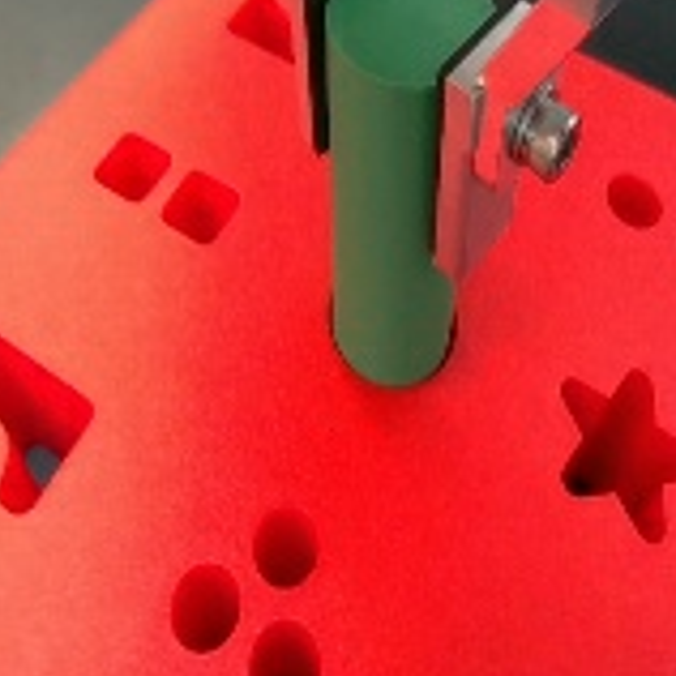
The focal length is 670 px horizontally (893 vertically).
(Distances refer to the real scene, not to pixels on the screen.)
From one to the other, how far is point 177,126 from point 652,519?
162mm

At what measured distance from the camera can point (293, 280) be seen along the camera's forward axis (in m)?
0.186

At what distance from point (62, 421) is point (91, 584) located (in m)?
0.054

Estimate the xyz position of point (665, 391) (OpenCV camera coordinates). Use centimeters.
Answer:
(8.8, 1.1, 17.6)

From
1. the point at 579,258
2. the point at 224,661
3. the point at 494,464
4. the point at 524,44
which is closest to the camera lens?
the point at 524,44

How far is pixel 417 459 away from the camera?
0.538 feet

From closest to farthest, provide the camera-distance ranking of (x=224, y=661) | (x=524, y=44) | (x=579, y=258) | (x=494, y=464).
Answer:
(x=524, y=44) < (x=224, y=661) < (x=494, y=464) < (x=579, y=258)

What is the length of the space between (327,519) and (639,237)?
0.117 metres

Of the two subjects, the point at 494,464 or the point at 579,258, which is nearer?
the point at 494,464

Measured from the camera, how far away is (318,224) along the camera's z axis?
0.196m

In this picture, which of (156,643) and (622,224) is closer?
(156,643)

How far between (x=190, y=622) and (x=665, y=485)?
11.8 cm

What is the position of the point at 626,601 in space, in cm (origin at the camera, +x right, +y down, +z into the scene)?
(6.6, 4.5, 15.1)

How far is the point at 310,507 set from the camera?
15.8 centimetres

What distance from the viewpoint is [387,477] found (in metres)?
0.162

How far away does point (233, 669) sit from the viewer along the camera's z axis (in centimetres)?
14.1

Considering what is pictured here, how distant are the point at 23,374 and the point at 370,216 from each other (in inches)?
4.14

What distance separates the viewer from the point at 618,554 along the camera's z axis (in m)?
0.155

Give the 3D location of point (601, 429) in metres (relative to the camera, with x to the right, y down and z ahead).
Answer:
(0.079, 0.021, 0.198)

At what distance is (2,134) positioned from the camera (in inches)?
10.86

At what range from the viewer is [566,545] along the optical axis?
0.156 metres

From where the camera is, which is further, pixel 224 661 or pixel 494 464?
pixel 494 464

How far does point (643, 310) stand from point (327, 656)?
0.377 feet
